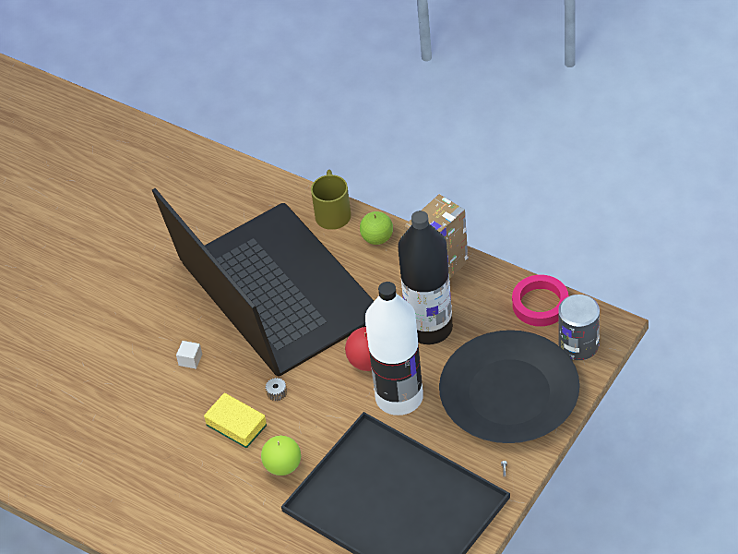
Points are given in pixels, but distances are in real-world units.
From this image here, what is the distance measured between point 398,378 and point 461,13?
6.799ft

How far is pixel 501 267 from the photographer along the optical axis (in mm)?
3829

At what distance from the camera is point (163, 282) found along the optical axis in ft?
12.705

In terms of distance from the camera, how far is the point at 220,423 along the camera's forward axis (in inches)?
141.97

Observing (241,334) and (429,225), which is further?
(241,334)

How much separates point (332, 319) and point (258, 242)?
249 mm

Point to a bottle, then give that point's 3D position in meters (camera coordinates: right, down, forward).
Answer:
[394, 352], at (0.044, 0.131, 3.482)

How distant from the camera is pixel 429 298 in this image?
3.619 metres

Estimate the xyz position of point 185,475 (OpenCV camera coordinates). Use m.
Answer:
(-0.328, 0.357, 3.578)

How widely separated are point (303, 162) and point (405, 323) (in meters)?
1.703

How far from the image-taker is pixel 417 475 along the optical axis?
3.535 m

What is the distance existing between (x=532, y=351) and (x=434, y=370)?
0.184 meters

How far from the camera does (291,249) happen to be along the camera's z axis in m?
3.884

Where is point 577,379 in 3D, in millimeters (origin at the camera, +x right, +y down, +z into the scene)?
(379, 186, 3616)

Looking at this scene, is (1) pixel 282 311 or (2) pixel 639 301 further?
(2) pixel 639 301

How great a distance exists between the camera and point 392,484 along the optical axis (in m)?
3.528

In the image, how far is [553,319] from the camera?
372.1cm

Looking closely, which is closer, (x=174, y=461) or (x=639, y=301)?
(x=174, y=461)
